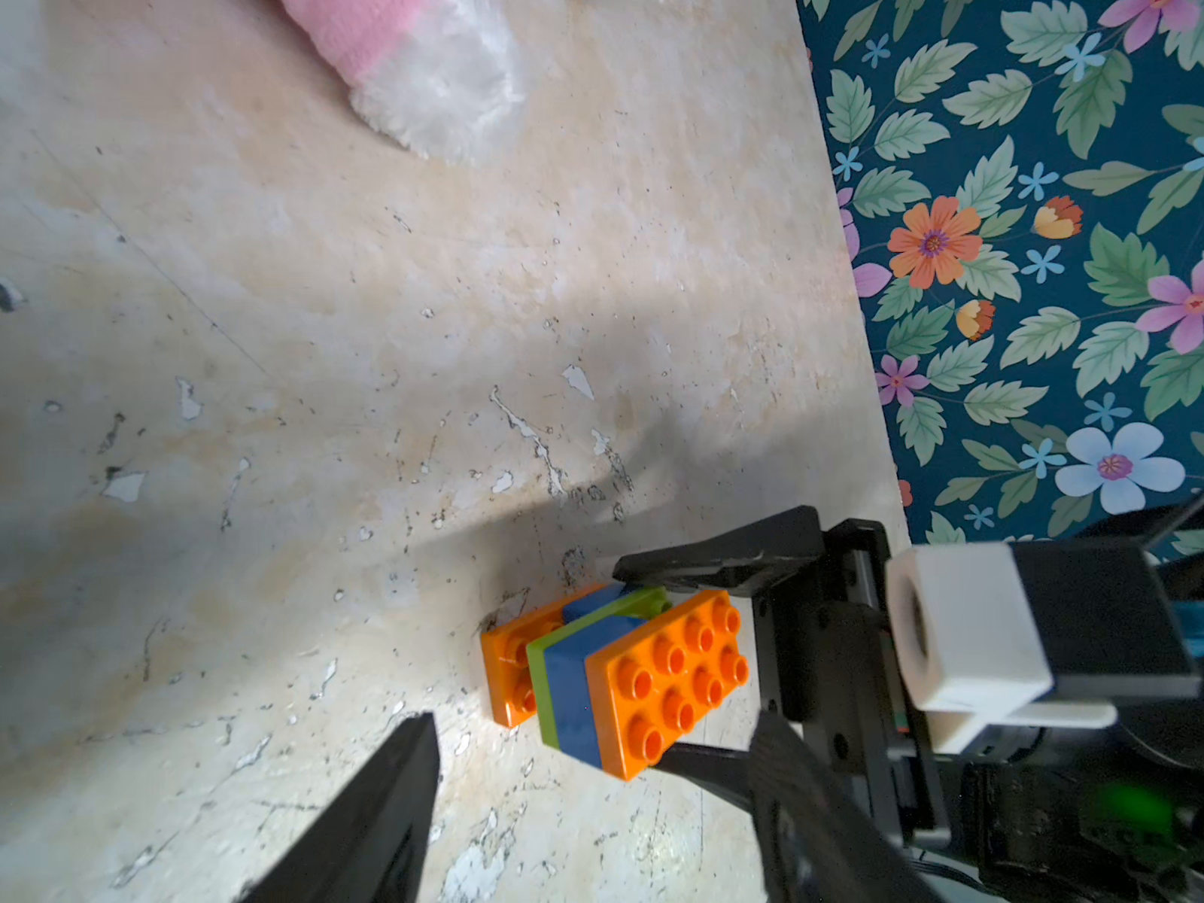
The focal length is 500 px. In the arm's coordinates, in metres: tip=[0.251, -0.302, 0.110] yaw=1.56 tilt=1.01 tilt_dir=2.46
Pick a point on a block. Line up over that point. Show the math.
Block: pixel (663, 675)
Going straight down, the gripper lands at: (389, 683)
Gap right in the picture ≈ 0.049 m
Gap up in the picture ≈ 0.004 m
Picture right, in the arm's axes = (cos(yaw), sin(yaw)) = (cos(1.56), sin(1.56)) = (0.011, 1.000)
Picture up, in the arm's axes = (-sin(yaw), cos(yaw)) = (-1.000, 0.011)
Move = gap right · picture right + gap up · picture up = 0.049 · (0.011, 1.000) + 0.004 · (-1.000, 0.011) = (-0.003, 0.049) m
Target = tip + move = (0.251, -0.302) + (-0.003, 0.049) = (0.248, -0.253) m
Length of the move = √((-0.003)² + 0.049²) = 0.049 m
Lined up before the move (within 0.02 m)? 0.049 ≥ 0.02, so no
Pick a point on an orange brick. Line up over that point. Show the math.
Orange brick: pixel (503, 644)
Going straight down, the gripper lands at: (389, 683)
Gap right in the picture ≈ 0.036 m
Gap up in the picture ≈ 0.009 m
Picture right, in the arm's axes = (cos(yaw), sin(yaw)) = (cos(1.56), sin(1.56)) = (0.011, 1.000)
Picture up, in the arm's axes = (-sin(yaw), cos(yaw)) = (-1.000, 0.011)
Move = gap right · picture right + gap up · picture up = 0.036 · (0.011, 1.000) + 0.009 · (-1.000, 0.011) = (-0.009, 0.036) m
Target = tip + move = (0.251, -0.302) + (-0.009, 0.036) = (0.242, -0.266) m
Length of the move = √((-0.009)² + 0.036²) = 0.037 m
Lined up before the move (within 0.02 m)? 0.037 ≥ 0.02, so no
